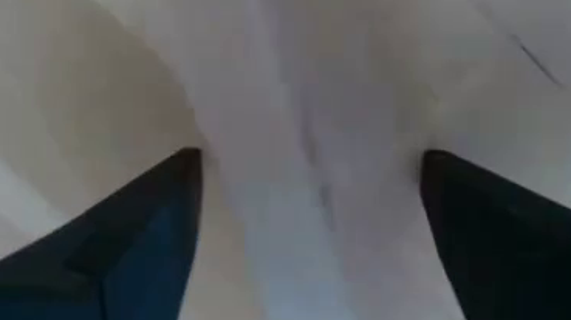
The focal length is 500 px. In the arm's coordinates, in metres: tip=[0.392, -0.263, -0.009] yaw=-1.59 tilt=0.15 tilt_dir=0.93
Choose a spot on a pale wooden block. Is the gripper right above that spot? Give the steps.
Pale wooden block: pixel (273, 76)
Where the gripper would land: (317, 175)
Error right in the picture ≈ -0.009 m
Error up in the picture ≈ 0.022 m
Picture right, in the arm's axes = (cos(yaw), sin(yaw)) = (cos(-1.59), sin(-1.59)) = (-0.019, -1.000)
Picture up, in the arm's axes = (-sin(yaw), cos(yaw)) = (1.000, -0.019)
Move = error right × picture right + error up × picture up = -0.009 × (-0.019, -1.000) + 0.022 × (1.000, -0.019) = (0.022, 0.009) m
Target = tip + move = (0.392, -0.263) + (0.022, 0.009) = (0.414, -0.254) m
Length of the move = √(0.022² + 0.009²) = 0.024 m
Lined up (within 0.02 m)? 0.024 ≥ 0.02, so no
